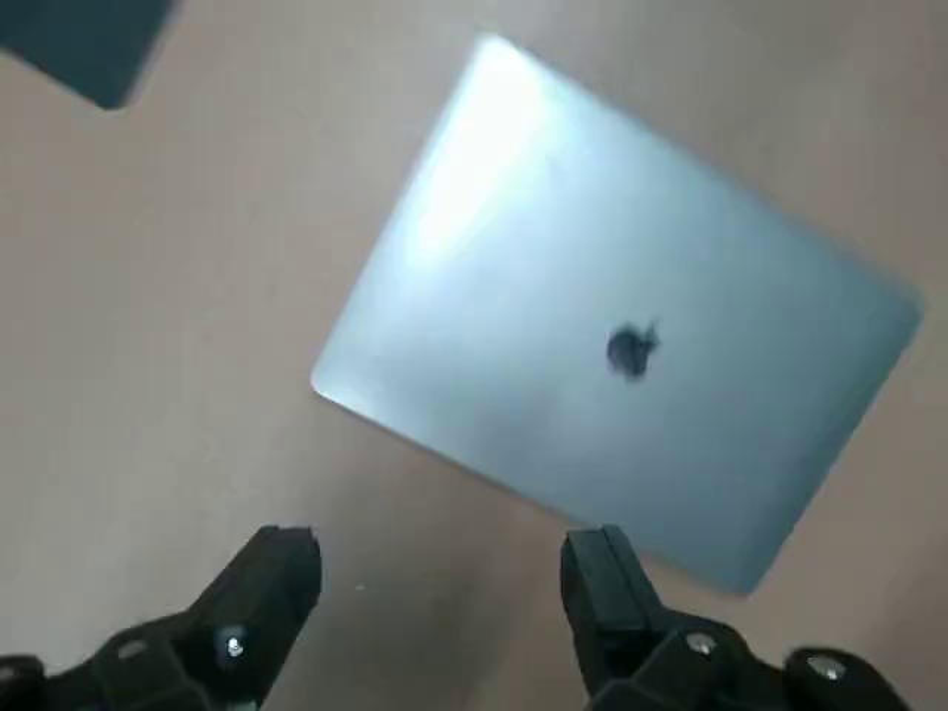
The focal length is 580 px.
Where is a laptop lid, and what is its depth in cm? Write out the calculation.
Pixel: (581, 317)
Edge pixels: (396, 209), (846, 438)
Apparent span = √((846 − 396)² + (438 − 209)²) = 505 px
Real span ≈ 30.6 cm
Distance from the camera = focal length × real span ÷ apparent span = 580 × 30.6 ÷ 505 = 35.1 cm
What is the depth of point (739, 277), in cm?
33.1
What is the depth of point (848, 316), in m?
0.341
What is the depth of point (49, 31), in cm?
29.7
